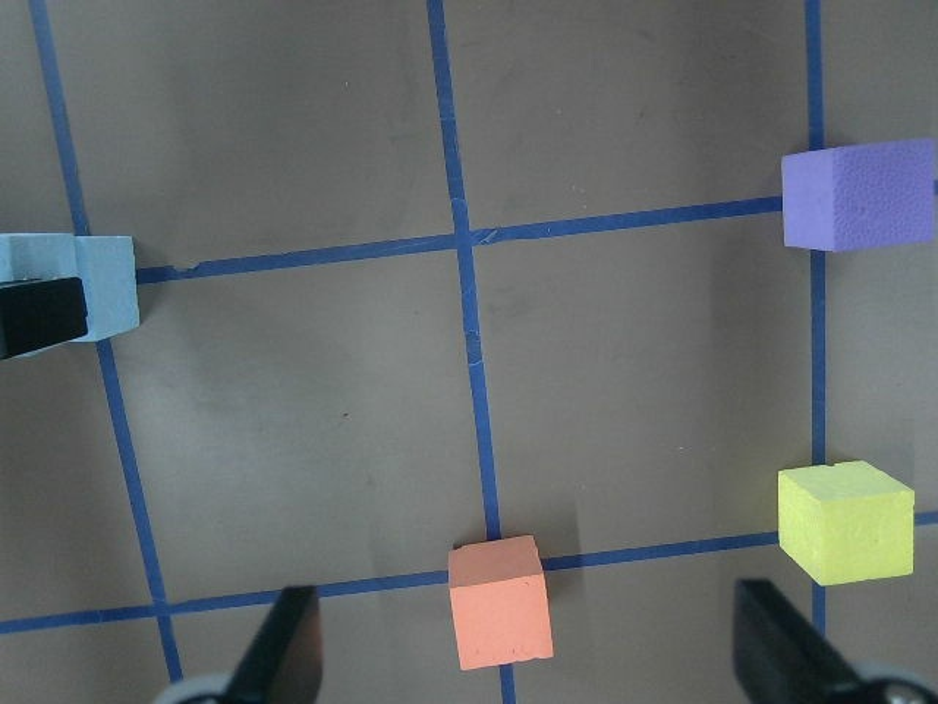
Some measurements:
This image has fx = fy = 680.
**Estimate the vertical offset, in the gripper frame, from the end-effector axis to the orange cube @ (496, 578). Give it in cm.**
It's 11.9 centimetres down.

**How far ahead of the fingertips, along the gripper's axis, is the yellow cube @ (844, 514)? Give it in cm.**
Approximately 26.7 centimetres.

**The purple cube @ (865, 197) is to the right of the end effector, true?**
yes

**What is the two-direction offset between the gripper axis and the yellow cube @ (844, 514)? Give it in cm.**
Go 22.5 centimetres right and 7.5 centimetres down.

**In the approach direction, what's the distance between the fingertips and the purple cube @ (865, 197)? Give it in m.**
The purple cube @ (865, 197): 0.247 metres.

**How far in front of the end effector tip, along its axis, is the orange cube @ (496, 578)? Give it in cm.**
26.8 centimetres or so.

